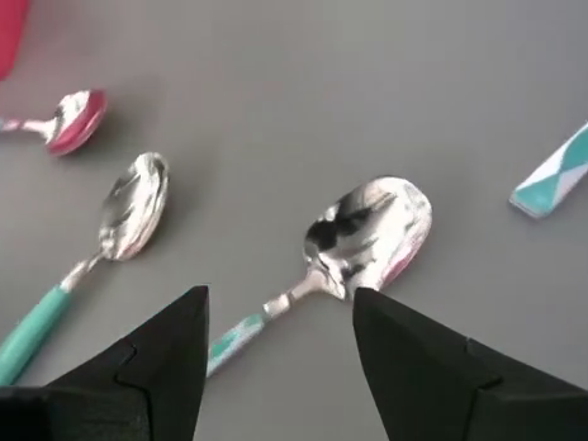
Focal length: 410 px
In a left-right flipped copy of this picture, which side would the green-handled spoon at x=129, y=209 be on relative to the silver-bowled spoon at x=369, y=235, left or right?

right

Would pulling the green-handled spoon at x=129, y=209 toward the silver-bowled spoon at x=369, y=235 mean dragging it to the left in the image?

no

